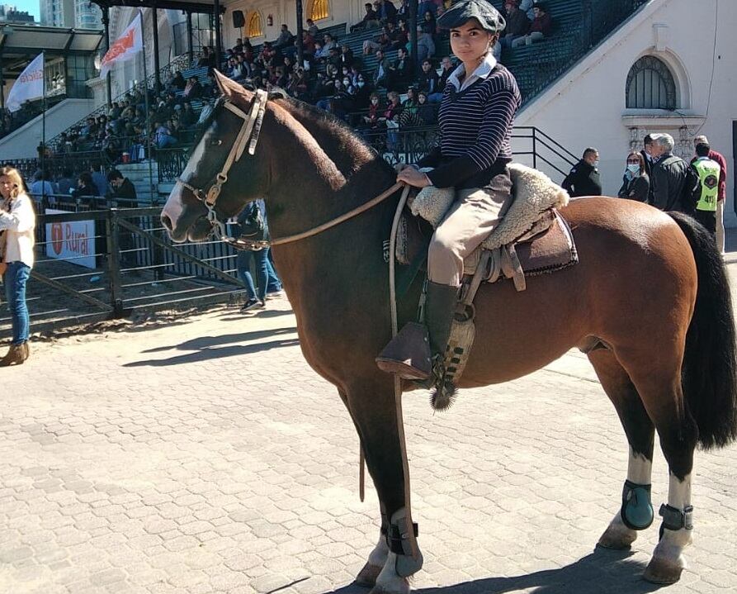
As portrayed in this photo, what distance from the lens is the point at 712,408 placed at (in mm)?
4477

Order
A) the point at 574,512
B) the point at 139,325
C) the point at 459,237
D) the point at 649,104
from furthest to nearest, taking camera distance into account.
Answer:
1. the point at 649,104
2. the point at 139,325
3. the point at 574,512
4. the point at 459,237

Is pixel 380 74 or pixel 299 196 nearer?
pixel 299 196

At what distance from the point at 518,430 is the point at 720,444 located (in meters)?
2.07

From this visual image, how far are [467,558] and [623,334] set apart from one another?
1441mm

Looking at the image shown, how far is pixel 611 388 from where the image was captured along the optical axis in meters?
4.68

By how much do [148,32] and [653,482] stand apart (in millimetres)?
40945

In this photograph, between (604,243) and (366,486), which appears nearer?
(604,243)

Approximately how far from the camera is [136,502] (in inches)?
208

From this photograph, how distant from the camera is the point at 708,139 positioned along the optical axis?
21344mm

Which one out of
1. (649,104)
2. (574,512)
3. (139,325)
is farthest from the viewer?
(649,104)

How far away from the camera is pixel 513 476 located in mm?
5469

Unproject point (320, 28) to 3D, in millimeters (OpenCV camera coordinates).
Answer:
(-1935, -10841, 33156)

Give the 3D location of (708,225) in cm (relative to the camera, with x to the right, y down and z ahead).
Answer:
(463, -97, 1118)

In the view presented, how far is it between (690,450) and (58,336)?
858cm

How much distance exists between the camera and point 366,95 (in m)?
21.7

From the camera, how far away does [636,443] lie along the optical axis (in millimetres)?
4555

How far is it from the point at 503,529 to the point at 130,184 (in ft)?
48.1

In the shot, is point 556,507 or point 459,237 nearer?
point 459,237

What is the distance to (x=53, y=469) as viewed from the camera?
5.95 meters

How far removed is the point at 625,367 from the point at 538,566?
1126 mm

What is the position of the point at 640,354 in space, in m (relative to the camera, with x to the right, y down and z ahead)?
(1.39, 0.29, 4.17)

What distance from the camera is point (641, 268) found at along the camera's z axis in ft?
13.7
